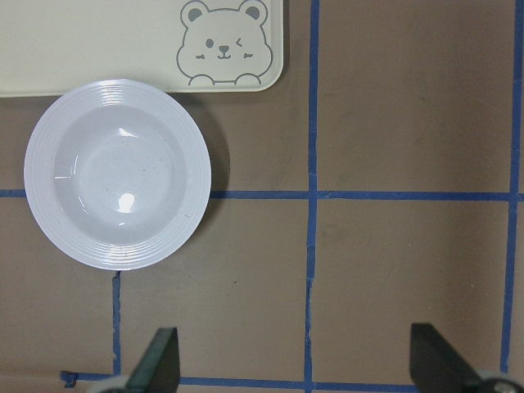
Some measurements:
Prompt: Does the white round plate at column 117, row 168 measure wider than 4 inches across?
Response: Yes.

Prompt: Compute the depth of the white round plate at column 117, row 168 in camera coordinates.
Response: 18.4 inches.

